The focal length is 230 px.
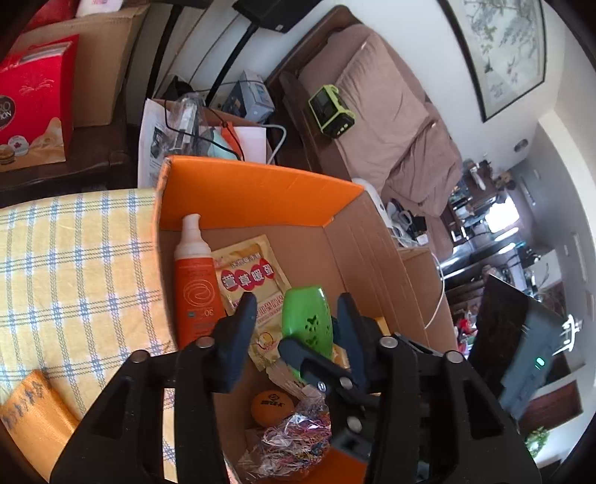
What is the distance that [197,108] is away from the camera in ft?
1.350

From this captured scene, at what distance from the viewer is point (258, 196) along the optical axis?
0.686ft

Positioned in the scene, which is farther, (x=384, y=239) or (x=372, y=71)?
(x=372, y=71)

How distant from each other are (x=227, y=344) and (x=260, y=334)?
0.144 metres

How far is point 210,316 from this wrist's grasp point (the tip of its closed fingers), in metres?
0.083

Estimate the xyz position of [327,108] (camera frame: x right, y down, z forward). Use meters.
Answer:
(0.080, -0.330, 0.507)

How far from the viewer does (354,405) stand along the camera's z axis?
9.1cm

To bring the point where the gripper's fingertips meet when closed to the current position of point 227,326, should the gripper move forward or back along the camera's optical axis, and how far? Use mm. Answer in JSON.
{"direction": "back", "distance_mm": 44}

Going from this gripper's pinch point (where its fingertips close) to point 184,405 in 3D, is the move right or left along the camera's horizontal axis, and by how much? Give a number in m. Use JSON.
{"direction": "left", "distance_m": 0.030}

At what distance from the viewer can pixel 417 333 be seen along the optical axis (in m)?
0.248

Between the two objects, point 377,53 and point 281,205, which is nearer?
point 281,205

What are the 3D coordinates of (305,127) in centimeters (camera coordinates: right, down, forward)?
(2.4, -27.5, 51.4)

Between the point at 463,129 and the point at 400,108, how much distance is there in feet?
4.066

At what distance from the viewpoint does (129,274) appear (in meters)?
0.160

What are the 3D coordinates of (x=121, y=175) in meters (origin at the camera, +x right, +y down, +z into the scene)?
(-0.356, -0.132, 0.358)

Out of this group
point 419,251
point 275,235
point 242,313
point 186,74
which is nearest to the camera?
point 242,313

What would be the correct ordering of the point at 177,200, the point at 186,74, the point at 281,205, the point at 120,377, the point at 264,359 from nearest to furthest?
the point at 120,377
the point at 177,200
the point at 264,359
the point at 281,205
the point at 186,74

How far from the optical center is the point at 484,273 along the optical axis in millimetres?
1716

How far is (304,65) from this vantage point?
0.660 meters

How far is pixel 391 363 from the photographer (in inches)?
2.61

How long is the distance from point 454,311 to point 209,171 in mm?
1993

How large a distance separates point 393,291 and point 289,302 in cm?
18.6

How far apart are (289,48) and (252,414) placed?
97.5 cm

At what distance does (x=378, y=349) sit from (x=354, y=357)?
13 mm

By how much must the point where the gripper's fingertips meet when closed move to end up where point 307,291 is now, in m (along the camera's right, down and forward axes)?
(0.008, -0.001, 0.019)

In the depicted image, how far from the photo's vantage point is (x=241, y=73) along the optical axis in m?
0.677

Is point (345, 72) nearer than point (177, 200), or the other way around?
point (177, 200)
